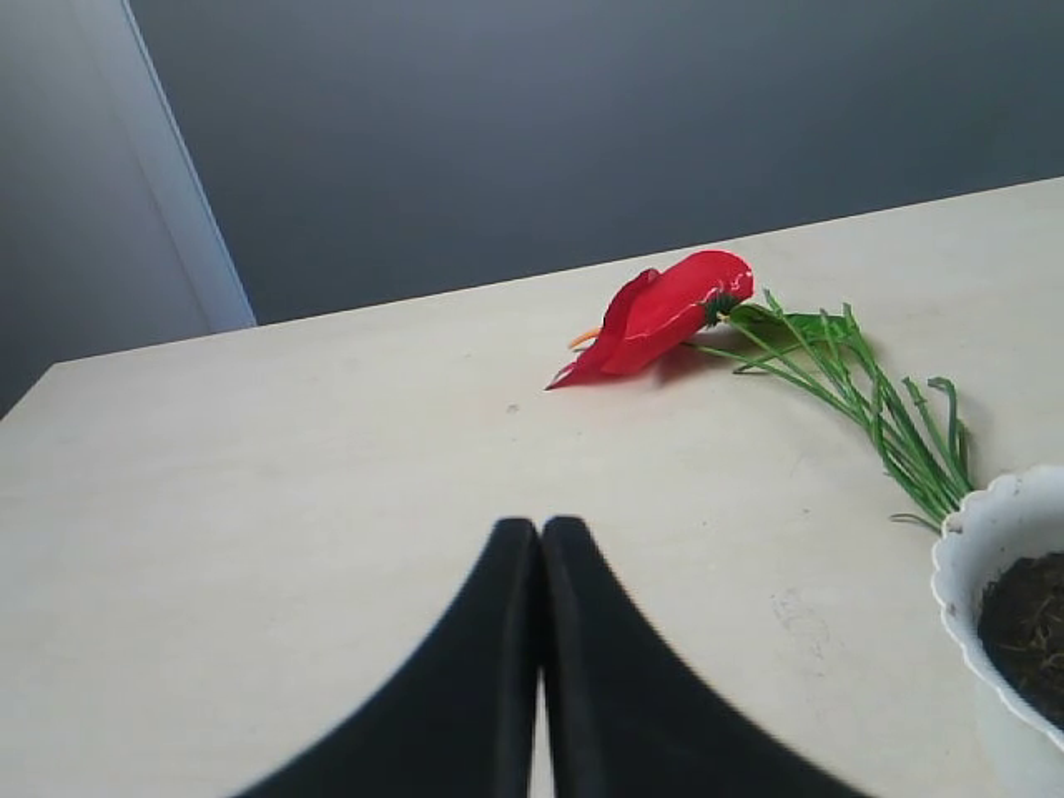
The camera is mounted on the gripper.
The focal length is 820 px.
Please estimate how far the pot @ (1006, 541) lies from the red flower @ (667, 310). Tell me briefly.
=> My estimate is 270 millimetres.
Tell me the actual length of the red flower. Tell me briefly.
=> 157 millimetres, roughly.
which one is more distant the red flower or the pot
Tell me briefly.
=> My answer is the red flower.
